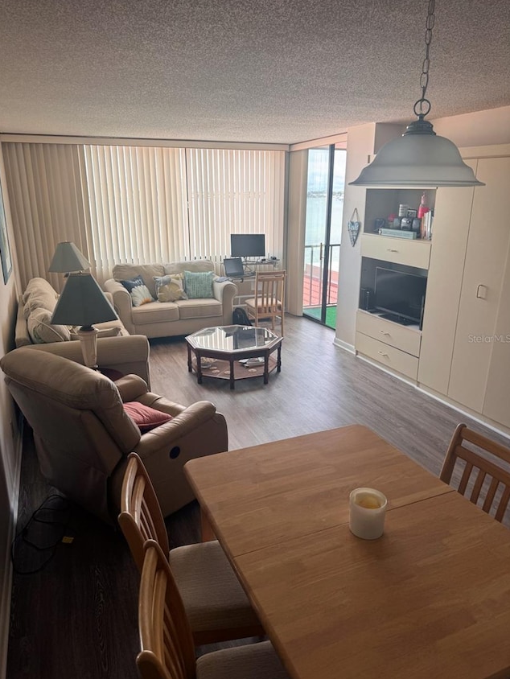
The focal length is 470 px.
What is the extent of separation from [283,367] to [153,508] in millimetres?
3554

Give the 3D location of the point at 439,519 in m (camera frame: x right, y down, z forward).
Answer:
(0.61, 0.59, 1.56)

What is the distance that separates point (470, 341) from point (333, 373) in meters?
1.48

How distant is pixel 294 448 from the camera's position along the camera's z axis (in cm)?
199

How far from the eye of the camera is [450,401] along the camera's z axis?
4.22 metres

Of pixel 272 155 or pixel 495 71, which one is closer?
pixel 495 71

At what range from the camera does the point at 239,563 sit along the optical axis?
1374mm

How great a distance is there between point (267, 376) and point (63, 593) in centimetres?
283

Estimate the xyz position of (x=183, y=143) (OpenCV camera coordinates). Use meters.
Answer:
(-0.95, -2.57, 6.22)

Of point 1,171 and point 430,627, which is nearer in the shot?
point 430,627

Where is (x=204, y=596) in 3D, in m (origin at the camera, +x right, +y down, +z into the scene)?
(-0.17, 0.87, 1.60)

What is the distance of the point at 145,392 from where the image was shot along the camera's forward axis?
330 cm

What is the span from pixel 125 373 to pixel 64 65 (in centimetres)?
210

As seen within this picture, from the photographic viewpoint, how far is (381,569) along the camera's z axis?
1.35 metres

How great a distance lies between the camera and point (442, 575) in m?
1.32

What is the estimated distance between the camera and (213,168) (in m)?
6.73

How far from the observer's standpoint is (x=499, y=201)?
3529mm

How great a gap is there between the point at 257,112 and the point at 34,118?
2.11 meters

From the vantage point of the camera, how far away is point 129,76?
111 inches

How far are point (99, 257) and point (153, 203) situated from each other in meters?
1.04

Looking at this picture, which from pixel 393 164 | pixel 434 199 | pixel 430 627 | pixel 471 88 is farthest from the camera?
pixel 434 199

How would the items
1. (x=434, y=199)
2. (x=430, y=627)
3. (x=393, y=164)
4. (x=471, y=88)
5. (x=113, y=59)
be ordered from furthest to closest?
(x=434, y=199) > (x=471, y=88) > (x=113, y=59) > (x=393, y=164) > (x=430, y=627)

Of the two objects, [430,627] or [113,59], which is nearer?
[430,627]
